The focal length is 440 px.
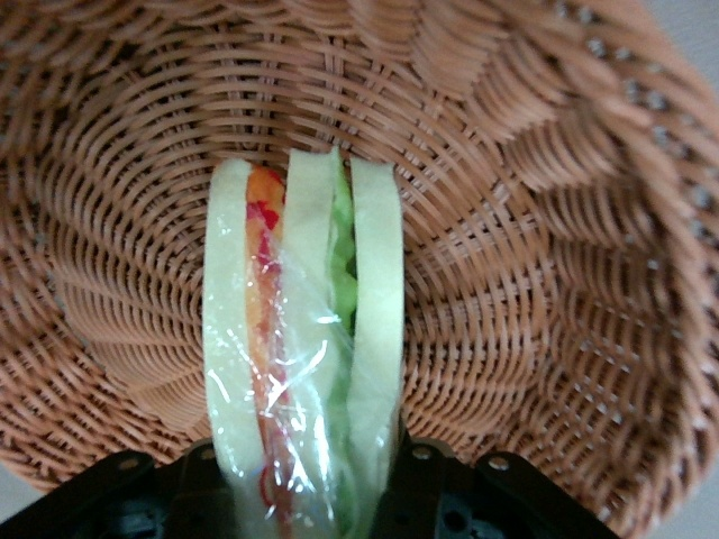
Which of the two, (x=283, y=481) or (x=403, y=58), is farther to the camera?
(x=403, y=58)

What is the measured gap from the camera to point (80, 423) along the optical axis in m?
0.217

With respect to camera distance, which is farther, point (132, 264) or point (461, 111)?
point (132, 264)

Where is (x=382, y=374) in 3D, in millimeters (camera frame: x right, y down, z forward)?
(5, 24, 104)

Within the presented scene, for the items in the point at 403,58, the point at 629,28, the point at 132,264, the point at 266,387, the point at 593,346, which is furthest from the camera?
the point at 132,264

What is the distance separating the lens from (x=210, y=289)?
10.4cm

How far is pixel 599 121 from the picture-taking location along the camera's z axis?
0.092 m

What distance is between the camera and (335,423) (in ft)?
0.335

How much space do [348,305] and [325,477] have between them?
40 millimetres

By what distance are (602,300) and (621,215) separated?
39mm

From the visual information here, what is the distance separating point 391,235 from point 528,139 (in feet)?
0.155

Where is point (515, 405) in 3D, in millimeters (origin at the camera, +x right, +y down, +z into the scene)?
(66, 56, 188)

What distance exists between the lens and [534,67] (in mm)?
93

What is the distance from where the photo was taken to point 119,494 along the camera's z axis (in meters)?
0.100

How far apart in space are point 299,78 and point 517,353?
126 millimetres

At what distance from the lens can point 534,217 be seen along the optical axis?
0.468ft

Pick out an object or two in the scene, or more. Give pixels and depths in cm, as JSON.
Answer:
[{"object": "sandwich", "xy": [305, 336], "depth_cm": 10.2}]

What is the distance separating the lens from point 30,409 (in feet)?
0.672
